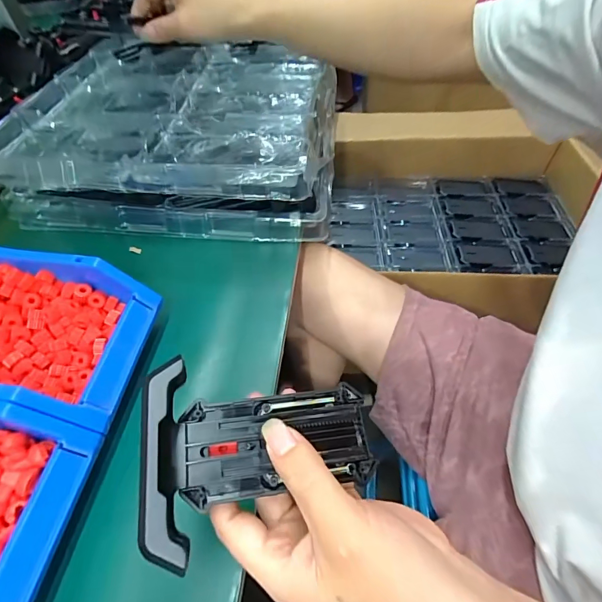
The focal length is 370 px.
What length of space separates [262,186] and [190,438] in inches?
9.53

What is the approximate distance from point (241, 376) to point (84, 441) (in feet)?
0.415

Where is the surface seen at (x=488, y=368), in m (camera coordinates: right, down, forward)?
(0.203, 0.072, 0.422)

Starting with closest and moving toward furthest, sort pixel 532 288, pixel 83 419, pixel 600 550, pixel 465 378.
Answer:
pixel 83 419 < pixel 600 550 < pixel 465 378 < pixel 532 288

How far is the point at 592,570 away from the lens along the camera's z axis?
30.1 cm

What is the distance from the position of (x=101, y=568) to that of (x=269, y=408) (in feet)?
0.561

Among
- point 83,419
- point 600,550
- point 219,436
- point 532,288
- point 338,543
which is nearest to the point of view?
point 338,543

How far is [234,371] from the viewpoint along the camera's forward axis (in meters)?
0.335

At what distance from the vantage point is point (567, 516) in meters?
0.319

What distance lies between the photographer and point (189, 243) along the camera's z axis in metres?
0.413

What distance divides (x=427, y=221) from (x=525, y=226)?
190 mm

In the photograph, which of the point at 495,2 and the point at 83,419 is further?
the point at 495,2

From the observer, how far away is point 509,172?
3.176 feet

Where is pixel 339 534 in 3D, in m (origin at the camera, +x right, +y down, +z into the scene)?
(0.017, 0.101, 0.171)

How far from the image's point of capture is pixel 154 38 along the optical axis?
1.281ft

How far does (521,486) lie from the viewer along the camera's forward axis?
13.24 inches

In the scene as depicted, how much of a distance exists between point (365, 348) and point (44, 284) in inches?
13.69

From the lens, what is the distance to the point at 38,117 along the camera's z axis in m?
0.425

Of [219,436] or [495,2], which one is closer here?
[219,436]

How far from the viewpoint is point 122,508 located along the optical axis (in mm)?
284

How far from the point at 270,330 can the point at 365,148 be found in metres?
0.638

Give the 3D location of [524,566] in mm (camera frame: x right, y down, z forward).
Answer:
(202, 239, 364)

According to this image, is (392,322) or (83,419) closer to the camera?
(83,419)
